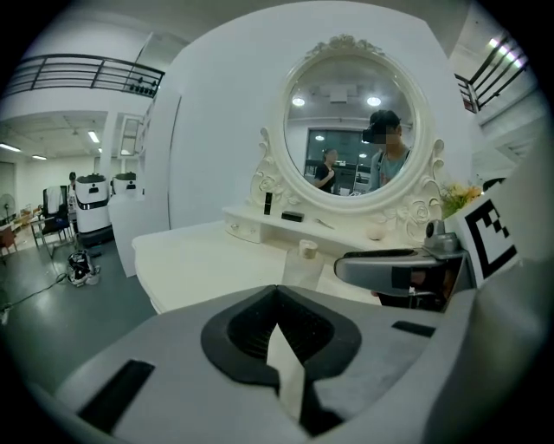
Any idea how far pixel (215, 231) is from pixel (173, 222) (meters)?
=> Straight line: 1.047m.
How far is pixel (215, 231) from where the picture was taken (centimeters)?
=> Looks like 47.1cm.
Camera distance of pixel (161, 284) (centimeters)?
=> 18.4cm.
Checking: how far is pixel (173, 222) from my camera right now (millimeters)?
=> The depth is 1130mm.
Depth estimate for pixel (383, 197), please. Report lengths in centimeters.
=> 30.5cm from the camera.
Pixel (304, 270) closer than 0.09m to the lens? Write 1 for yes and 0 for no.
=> 0
